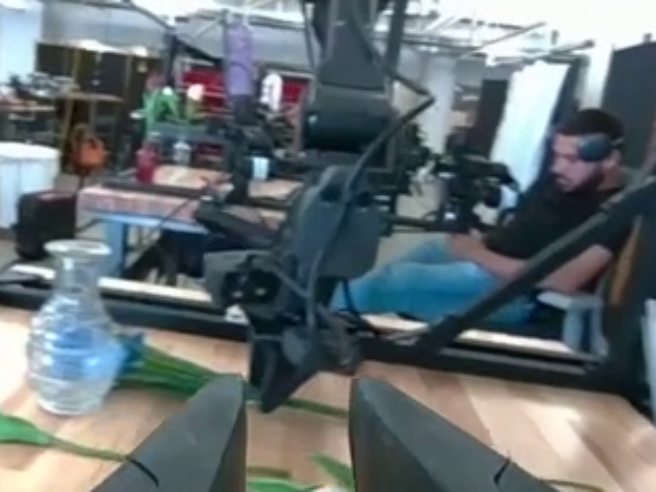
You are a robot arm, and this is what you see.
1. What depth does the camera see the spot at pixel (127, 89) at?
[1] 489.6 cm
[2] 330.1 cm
1
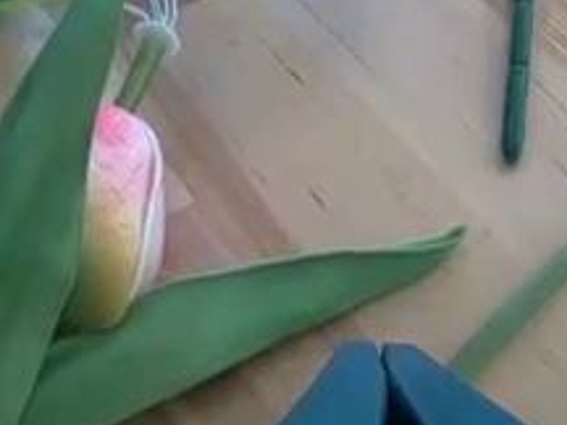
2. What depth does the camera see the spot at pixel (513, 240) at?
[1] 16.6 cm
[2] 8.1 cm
1
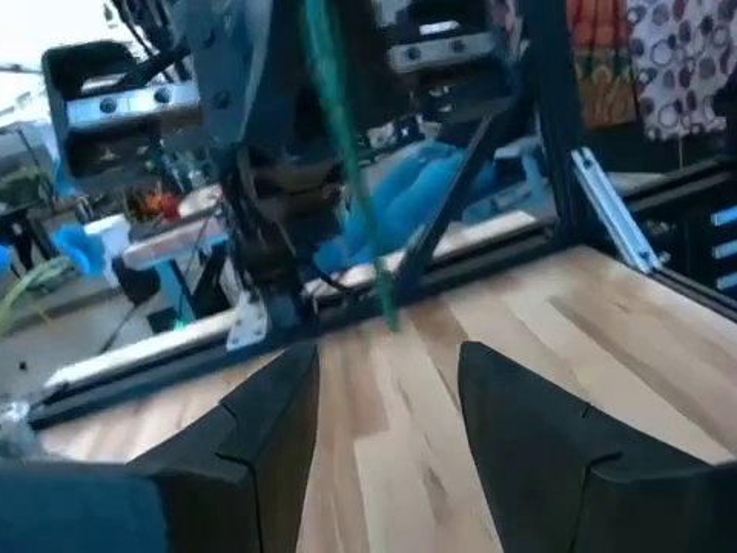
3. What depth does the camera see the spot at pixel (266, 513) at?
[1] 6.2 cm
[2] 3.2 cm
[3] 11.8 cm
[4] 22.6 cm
1
